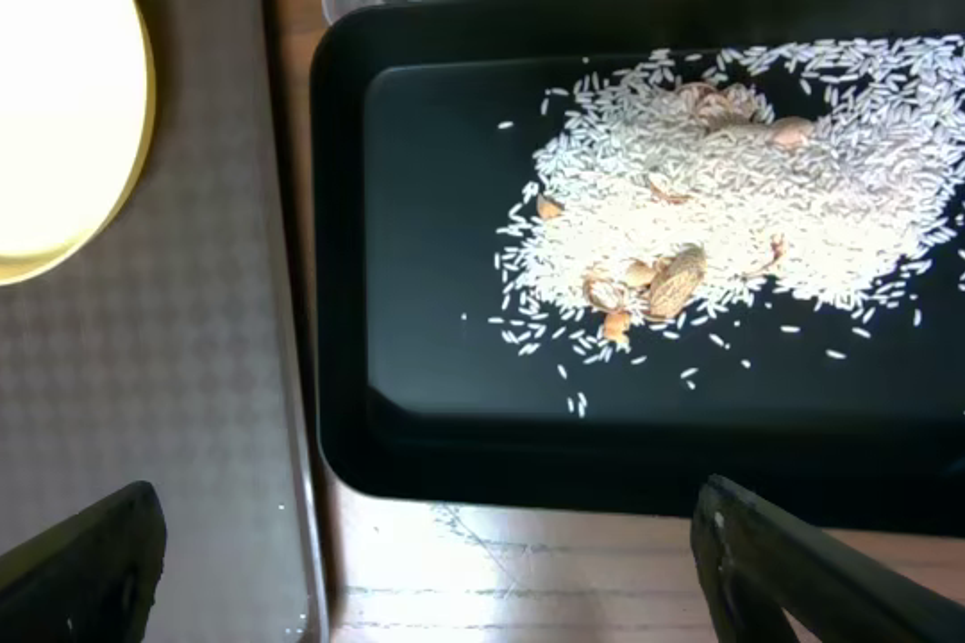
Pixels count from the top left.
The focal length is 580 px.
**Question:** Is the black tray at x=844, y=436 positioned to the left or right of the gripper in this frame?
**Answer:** right

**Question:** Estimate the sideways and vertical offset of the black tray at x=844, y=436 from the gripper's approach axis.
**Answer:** right by 6.8 inches and down by 2.7 inches

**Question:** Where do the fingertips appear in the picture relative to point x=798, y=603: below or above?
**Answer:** above

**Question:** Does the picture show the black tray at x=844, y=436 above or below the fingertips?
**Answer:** above

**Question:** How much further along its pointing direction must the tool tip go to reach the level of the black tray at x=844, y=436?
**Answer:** about 4.8 inches

